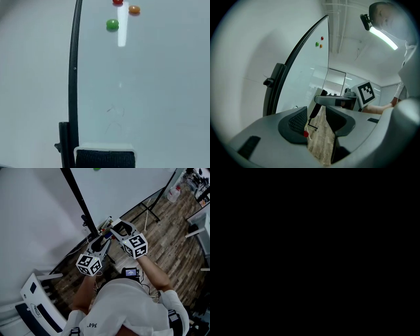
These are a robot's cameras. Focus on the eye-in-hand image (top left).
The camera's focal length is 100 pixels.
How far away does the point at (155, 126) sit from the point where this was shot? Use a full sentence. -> The point at (155, 126) has a depth from the camera of 0.176 m.
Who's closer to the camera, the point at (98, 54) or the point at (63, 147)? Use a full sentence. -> In this photo, of the point at (98, 54) and the point at (63, 147), the one closer to the camera is the point at (63, 147).
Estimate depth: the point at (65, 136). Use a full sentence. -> Looking through the camera, the point at (65, 136) is about 0.186 m away.
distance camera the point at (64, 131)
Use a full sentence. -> Relative to the camera, the point at (64, 131) sits at a depth of 0.189 m.
